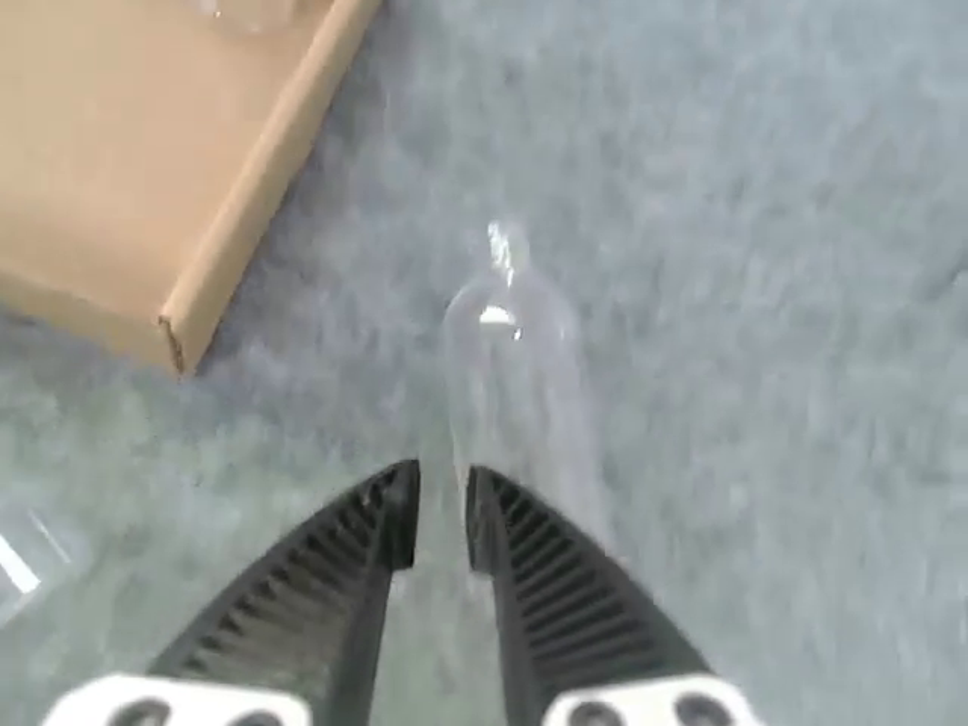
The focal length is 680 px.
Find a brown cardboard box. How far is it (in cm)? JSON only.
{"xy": [159, 127], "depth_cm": 20.5}
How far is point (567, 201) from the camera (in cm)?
24.4
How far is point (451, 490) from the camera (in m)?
0.208
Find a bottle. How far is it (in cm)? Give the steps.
Position in the image: (516, 386)
Edges: (449, 404), (582, 380)
Span in the image = √((582 − 449)² + (404 − 380)²) = 135 px
Real span ≈ 4.7 cm
Depth = focal length × real span / span in the image = 680 × 4.7 / 135 = 23.7 cm
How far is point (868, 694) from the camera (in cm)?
23.9
